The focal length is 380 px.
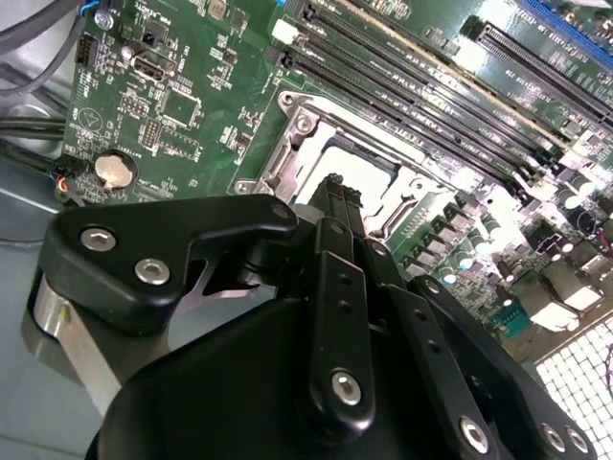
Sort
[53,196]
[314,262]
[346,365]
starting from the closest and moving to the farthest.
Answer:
1. [346,365]
2. [314,262]
3. [53,196]

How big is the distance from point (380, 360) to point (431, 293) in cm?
3.9

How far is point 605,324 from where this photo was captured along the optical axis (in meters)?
0.21

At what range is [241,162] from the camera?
0.20m

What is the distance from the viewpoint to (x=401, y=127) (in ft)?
0.62

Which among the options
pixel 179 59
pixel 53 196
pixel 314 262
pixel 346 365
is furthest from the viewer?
pixel 53 196

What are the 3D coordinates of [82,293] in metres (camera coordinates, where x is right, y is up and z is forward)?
(-0.040, -0.012, 0.069)

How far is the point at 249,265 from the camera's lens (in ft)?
0.36

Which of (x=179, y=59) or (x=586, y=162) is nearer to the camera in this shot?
(x=179, y=59)

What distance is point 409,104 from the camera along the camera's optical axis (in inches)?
7.14

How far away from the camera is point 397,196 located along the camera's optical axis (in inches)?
8.15

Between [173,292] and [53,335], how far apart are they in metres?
0.03

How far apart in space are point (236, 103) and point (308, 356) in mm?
150

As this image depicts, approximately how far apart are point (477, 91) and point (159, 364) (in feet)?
0.58

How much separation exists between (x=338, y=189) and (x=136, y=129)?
115 millimetres

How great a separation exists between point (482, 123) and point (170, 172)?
164 millimetres

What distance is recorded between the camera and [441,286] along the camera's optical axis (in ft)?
0.40

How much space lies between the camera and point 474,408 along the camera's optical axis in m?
0.07

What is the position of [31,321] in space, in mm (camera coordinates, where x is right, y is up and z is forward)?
(-57, -19, 78)

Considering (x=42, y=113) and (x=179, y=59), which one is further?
(x=42, y=113)

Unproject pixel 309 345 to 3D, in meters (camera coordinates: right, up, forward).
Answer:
(0.001, -0.021, 0.069)

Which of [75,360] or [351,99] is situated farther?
[351,99]

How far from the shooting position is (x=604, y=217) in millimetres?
209
